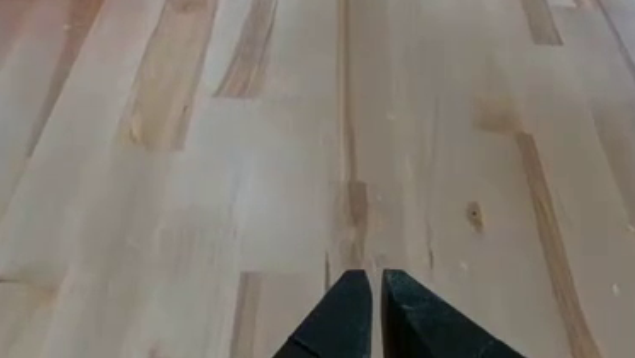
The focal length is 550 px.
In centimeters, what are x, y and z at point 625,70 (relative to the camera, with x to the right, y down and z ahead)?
(22.6, -7.9, 40.3)

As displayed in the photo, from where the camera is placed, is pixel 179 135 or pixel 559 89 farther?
pixel 559 89

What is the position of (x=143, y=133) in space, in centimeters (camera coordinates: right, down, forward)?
(-10.6, -2.7, 34.4)

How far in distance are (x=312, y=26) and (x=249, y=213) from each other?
178 millimetres

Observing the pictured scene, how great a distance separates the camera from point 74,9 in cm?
42.4

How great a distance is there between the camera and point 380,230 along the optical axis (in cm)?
30.4

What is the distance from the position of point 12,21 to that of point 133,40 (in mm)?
91

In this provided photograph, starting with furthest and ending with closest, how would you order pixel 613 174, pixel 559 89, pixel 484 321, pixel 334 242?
1. pixel 559 89
2. pixel 613 174
3. pixel 334 242
4. pixel 484 321

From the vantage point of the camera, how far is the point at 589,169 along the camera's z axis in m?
0.339

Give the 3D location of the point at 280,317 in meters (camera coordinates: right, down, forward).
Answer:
(-0.018, 0.068, 0.268)

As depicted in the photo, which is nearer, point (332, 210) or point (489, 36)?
point (332, 210)

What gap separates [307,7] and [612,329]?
0.309 m

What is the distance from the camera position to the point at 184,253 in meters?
0.291

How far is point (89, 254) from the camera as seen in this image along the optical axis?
0.288 meters

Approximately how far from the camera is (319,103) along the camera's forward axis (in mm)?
368

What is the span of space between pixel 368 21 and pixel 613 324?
10.74 inches

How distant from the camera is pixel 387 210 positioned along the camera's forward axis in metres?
0.313

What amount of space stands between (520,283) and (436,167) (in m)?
0.086

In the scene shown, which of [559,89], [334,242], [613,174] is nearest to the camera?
[334,242]

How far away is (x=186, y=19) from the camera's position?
42.2 centimetres

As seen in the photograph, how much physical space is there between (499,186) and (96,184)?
0.233 meters

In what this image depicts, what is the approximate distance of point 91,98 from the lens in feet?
1.190

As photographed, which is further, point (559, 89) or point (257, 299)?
point (559, 89)
